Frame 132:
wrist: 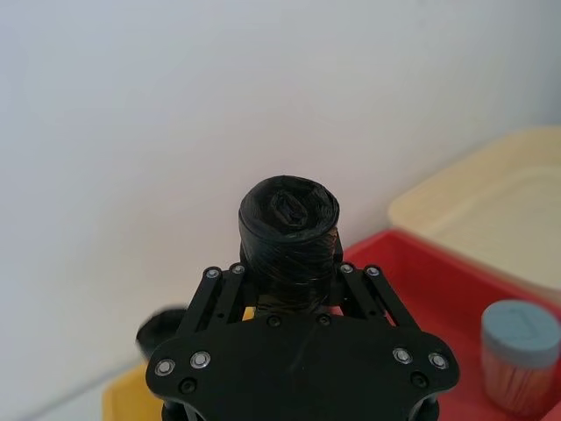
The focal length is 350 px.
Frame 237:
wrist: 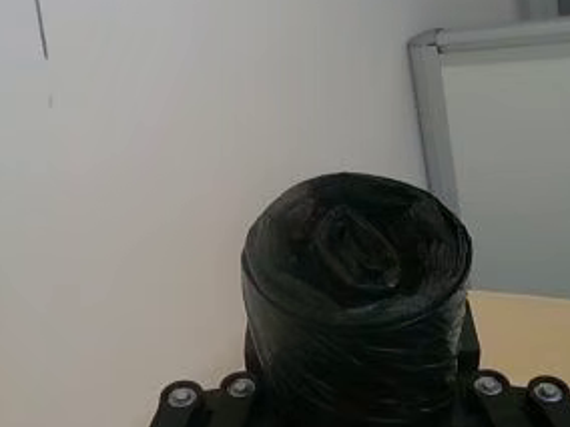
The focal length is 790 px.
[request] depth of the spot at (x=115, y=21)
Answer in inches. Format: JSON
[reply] {"value_in": 17.7}
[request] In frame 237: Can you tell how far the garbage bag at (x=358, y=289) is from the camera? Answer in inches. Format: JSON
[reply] {"value_in": 5.7}
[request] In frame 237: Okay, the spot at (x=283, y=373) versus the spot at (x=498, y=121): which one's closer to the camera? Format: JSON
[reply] {"value": "spot at (x=283, y=373)"}
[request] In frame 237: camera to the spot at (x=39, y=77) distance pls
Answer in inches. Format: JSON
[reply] {"value_in": 16.2}
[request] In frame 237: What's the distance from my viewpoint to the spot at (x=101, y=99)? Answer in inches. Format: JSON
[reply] {"value_in": 17.7}
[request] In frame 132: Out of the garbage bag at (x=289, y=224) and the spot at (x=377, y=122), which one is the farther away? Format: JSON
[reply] {"value": "spot at (x=377, y=122)"}
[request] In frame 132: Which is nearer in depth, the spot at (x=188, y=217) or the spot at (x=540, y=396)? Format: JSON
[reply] {"value": "spot at (x=540, y=396)"}
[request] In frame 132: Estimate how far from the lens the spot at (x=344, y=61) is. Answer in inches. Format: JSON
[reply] {"value_in": 15.7}
